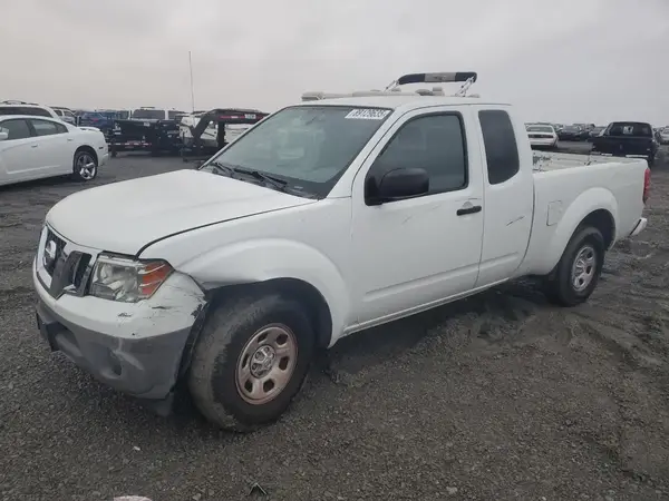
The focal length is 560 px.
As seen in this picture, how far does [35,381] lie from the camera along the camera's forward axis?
135 inches

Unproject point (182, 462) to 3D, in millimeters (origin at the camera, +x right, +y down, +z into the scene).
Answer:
(-750, 1047, 2762)

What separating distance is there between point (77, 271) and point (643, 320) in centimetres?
446

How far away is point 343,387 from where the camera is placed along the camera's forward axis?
352cm

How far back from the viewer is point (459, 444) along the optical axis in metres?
2.98

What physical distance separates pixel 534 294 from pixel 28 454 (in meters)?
4.33

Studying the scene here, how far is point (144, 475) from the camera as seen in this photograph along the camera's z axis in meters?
2.65

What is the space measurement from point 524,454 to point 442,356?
113cm

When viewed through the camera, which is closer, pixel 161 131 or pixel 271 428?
pixel 271 428

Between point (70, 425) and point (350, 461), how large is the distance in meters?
1.51

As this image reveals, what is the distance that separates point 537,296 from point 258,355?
330 cm

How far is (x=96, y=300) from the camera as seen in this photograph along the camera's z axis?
104 inches

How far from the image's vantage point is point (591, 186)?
16.0ft

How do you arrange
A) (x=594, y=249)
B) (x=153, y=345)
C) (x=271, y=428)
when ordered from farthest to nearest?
(x=594, y=249) → (x=271, y=428) → (x=153, y=345)

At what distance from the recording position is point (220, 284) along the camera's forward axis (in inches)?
107

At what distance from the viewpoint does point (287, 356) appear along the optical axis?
3.09 meters

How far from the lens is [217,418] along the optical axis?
2846mm

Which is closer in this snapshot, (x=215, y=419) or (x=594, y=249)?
(x=215, y=419)

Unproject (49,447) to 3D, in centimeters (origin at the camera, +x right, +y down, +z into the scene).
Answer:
(-144, 99, 283)

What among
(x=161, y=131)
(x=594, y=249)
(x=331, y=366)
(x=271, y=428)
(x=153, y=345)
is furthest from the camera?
(x=161, y=131)

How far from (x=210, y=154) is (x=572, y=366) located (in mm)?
14647

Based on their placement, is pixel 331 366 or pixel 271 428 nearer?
pixel 271 428

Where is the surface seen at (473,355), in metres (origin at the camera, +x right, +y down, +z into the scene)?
(1.00, 0.76, 4.04)
